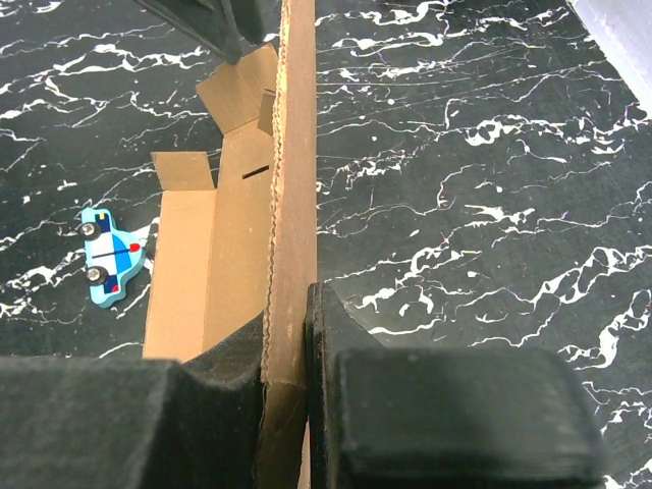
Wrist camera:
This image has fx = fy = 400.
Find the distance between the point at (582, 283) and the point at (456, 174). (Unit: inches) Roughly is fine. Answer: 6 inches
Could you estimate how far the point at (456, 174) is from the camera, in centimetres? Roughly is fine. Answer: 37 centimetres
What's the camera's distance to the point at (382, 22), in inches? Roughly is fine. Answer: 17 inches
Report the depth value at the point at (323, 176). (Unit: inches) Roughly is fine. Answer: 14 inches
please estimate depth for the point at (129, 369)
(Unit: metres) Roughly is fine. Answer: 0.04 metres
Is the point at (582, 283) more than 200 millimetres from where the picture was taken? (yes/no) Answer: yes
